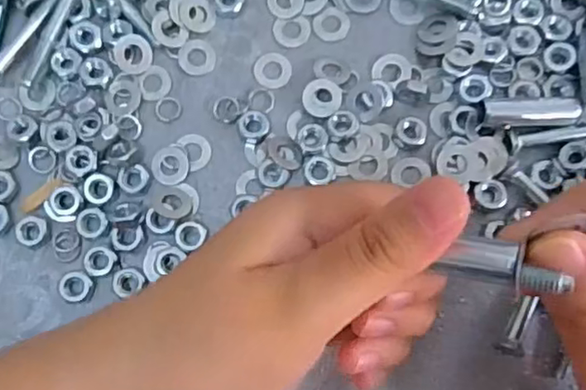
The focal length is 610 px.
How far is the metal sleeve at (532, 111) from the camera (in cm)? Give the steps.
Opposite edges: (484, 113), (582, 111)
Physical span ≈ 4.0 cm
Span in pixels = √((582 - 484)² + (113 - 111)²) = 98 px
Depth = focal length · physical span / span in pixels = 610 · 4.0 / 98 = 24.9 cm
